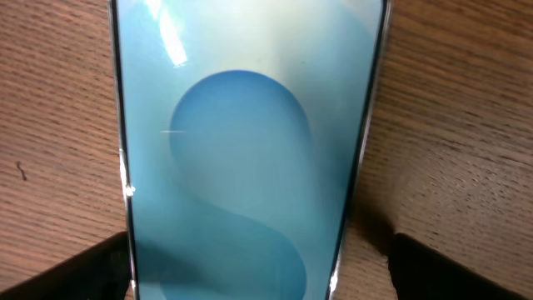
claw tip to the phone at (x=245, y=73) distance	2.3 inches.
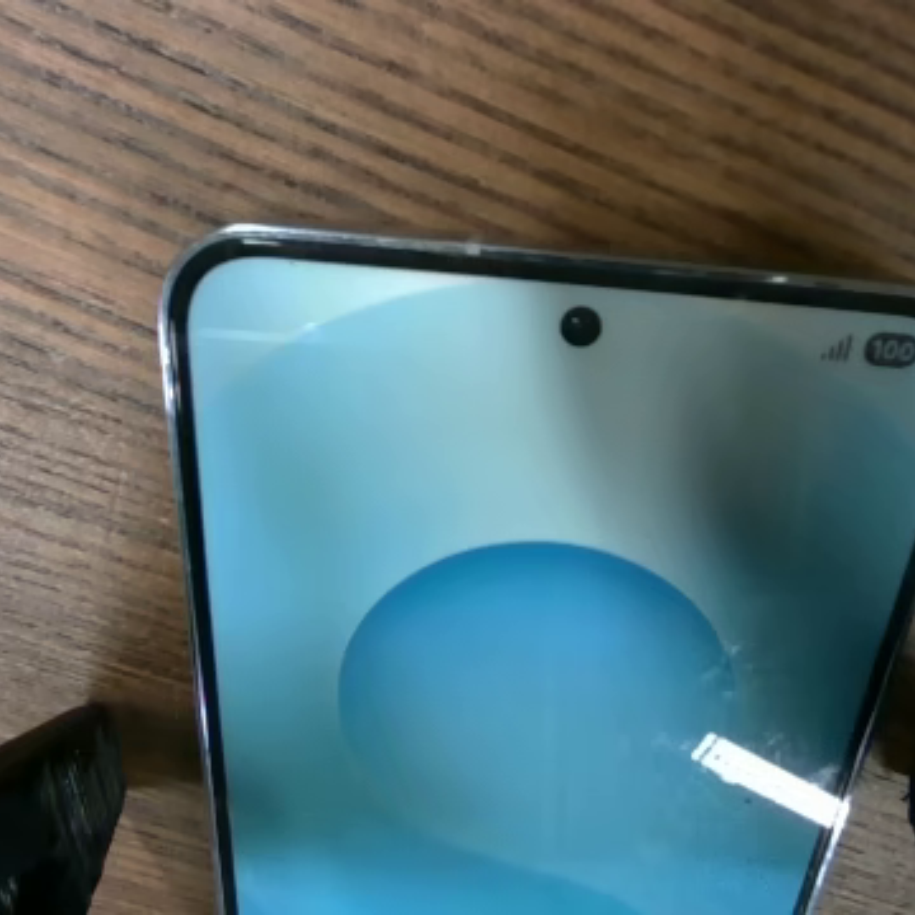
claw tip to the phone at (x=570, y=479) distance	1.4 inches.
